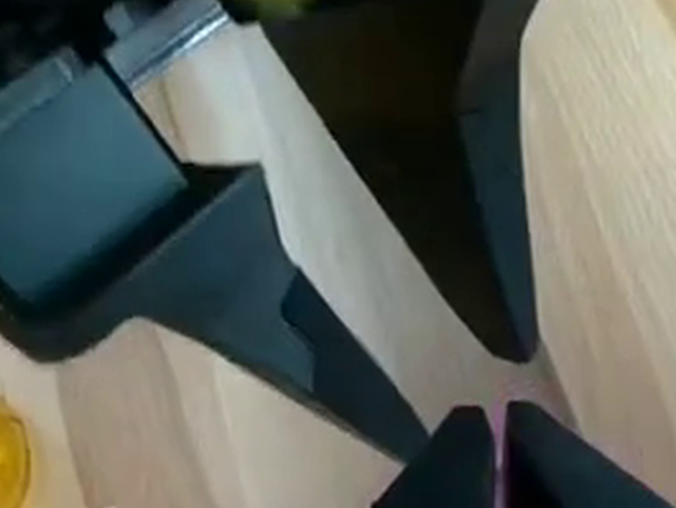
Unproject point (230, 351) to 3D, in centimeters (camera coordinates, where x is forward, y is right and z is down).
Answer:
(10.6, -1.3, 1.2)

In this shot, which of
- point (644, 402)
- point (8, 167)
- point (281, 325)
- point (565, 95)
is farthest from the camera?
point (565, 95)

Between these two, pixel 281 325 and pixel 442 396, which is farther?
pixel 442 396

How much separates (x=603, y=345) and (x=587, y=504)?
0.19 meters

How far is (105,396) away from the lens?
1.015ft

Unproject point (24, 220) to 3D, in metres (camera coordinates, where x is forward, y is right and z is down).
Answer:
(0.086, -0.031, -0.003)

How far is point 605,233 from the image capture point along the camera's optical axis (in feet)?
0.86

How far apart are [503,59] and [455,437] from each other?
0.192 ft

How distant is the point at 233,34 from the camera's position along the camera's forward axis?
371 millimetres

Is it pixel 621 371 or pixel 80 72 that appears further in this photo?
pixel 621 371

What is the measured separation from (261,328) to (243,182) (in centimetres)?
2.3

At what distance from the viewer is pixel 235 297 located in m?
0.10

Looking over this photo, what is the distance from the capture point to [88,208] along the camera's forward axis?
89 millimetres

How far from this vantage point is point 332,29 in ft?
0.43

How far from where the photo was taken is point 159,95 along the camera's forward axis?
36.2 cm

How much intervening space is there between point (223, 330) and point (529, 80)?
217mm

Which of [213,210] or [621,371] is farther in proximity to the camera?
[621,371]

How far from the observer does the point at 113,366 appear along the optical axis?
31.4cm

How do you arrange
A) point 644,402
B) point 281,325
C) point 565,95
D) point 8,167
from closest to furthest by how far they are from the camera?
point 8,167, point 281,325, point 644,402, point 565,95

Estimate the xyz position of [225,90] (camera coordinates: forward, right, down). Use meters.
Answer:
(0.359, -0.046, -0.069)

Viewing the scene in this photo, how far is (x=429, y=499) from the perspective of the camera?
0.243 ft

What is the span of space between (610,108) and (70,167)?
233 mm

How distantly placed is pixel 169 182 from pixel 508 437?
0.05m
